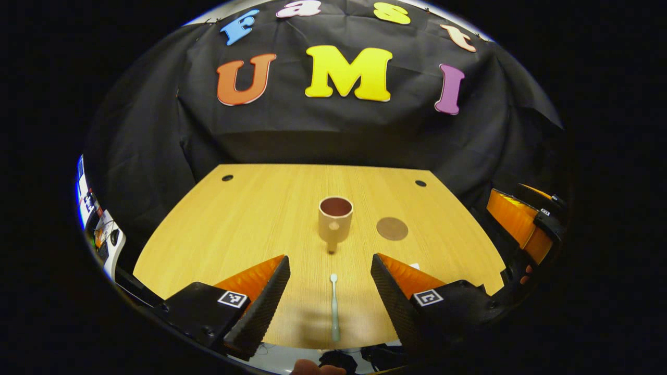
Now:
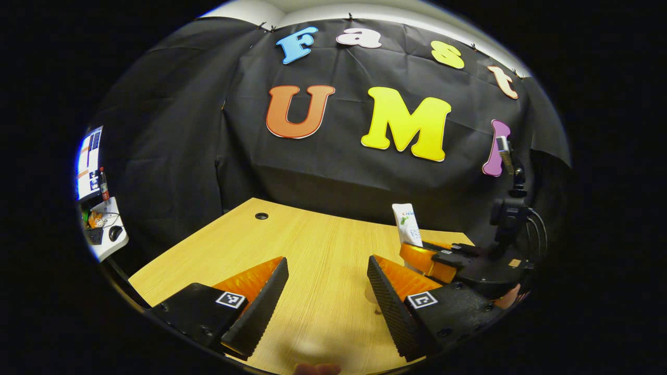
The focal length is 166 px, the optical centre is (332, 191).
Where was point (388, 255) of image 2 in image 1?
[343, 192]
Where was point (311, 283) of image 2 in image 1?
[272, 222]
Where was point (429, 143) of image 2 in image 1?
[372, 86]
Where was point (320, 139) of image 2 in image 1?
[267, 99]
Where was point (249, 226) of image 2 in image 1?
[218, 190]
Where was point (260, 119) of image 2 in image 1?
[211, 95]
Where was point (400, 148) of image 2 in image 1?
[343, 93]
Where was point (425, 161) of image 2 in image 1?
[371, 102]
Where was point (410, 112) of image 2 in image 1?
[349, 62]
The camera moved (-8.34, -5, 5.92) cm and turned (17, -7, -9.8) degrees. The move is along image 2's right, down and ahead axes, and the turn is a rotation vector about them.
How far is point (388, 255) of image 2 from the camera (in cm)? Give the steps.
Match in image 1: (343, 192)
Lens distortion: too large to triangulate
Depth ≈ 45.2 cm
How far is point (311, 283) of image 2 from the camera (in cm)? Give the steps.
Match in image 1: (272, 222)
Lens distortion: too large to triangulate
Depth ≈ 31.8 cm
